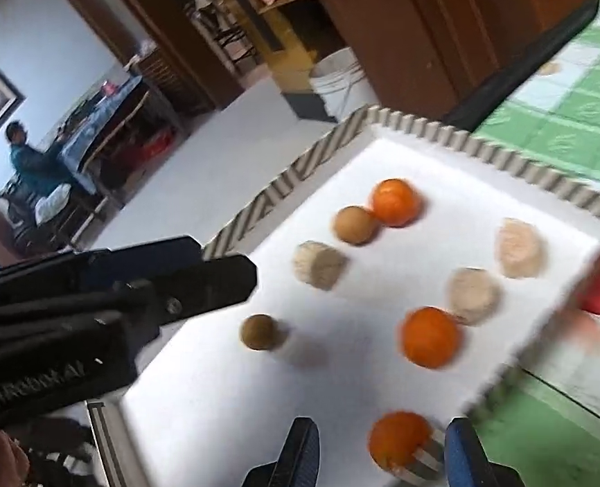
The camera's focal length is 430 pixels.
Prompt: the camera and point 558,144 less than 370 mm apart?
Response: Yes

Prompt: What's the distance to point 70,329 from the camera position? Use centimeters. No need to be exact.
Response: ~9 cm

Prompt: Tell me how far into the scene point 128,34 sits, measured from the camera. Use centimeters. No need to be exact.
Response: ~385 cm

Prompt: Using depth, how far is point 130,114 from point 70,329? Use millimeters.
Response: ~3721 mm

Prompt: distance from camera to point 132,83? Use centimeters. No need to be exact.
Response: ~331 cm

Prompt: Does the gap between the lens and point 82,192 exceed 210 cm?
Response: Yes

